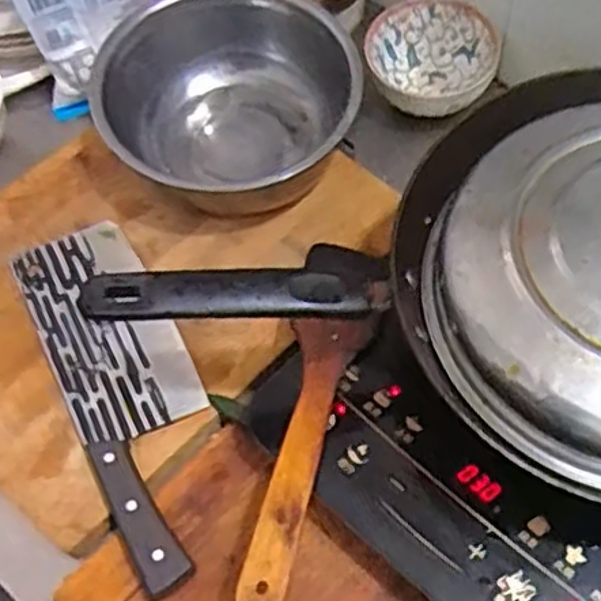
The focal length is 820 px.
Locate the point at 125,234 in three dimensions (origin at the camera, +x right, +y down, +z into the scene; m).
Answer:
(-0.138, -0.051, 0.693)

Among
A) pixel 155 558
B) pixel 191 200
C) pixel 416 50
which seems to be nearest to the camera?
pixel 155 558

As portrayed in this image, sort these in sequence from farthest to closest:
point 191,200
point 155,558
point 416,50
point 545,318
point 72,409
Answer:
point 416,50, point 191,200, point 72,409, point 155,558, point 545,318

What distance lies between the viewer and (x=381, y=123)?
0.736 m

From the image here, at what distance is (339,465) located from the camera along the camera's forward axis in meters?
0.531

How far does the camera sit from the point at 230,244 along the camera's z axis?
688mm

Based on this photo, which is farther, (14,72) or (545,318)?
(14,72)

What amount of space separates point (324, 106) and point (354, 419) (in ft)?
0.981

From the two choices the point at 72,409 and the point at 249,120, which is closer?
the point at 72,409

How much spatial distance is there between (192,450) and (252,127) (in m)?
0.293

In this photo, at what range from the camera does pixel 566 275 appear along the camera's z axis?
46.2 cm

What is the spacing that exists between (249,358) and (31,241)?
0.684ft

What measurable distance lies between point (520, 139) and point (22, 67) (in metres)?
0.489

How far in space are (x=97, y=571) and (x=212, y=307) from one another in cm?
21.7

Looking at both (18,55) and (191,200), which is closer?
(191,200)

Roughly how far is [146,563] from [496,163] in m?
0.343

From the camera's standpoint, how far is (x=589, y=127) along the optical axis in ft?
1.704

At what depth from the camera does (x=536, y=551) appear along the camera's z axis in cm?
48.9

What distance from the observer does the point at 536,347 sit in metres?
0.444

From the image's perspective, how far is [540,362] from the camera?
0.441 meters

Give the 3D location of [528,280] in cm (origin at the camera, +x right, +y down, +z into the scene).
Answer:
(13.1, -1.1, 46.3)

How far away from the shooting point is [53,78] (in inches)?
31.36

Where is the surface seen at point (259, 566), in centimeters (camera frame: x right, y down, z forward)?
(-2.5, 16.1, 49.3)
